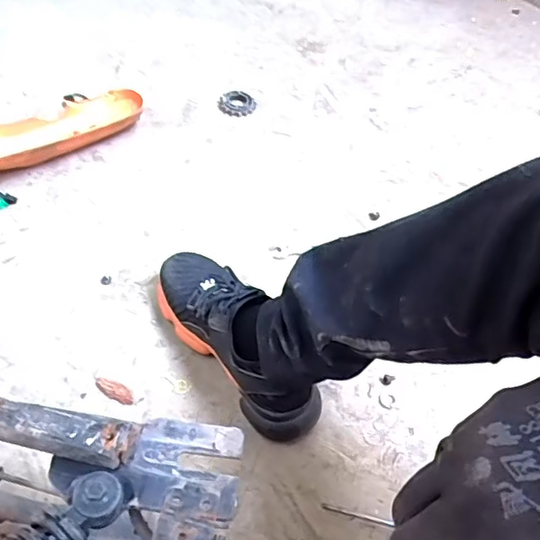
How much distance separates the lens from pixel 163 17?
1.181 meters

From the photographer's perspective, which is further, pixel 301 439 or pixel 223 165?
pixel 223 165

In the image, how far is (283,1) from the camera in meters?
1.232

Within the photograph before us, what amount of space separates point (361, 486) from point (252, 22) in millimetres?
959

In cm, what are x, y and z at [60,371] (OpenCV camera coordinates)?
(-25.1, 12.2, 64.6)

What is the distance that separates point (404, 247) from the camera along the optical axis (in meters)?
0.397

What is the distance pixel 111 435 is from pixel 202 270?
0.343 m

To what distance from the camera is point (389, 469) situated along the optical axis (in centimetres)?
59.9

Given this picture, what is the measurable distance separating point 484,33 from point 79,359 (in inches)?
44.05

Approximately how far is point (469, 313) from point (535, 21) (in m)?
1.206

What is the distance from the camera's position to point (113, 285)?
28.53 inches

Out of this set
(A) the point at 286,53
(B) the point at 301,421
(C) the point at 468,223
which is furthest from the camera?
(A) the point at 286,53

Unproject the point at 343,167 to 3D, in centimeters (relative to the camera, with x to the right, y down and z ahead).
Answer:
(12.5, -17.5, 92.0)

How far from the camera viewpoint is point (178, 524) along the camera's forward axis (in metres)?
0.336

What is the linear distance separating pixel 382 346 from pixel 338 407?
23.1 cm

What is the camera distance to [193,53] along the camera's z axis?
1085mm

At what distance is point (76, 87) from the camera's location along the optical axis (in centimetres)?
97.8

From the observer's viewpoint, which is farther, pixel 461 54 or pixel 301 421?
pixel 461 54

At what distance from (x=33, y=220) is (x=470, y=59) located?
92.3cm

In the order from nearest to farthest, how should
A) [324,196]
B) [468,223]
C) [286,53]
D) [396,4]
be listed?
[468,223] → [324,196] → [286,53] → [396,4]

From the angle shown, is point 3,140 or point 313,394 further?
point 3,140

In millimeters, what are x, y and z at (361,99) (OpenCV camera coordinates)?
(175, -328, 1032)

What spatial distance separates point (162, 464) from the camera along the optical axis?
14.56 inches
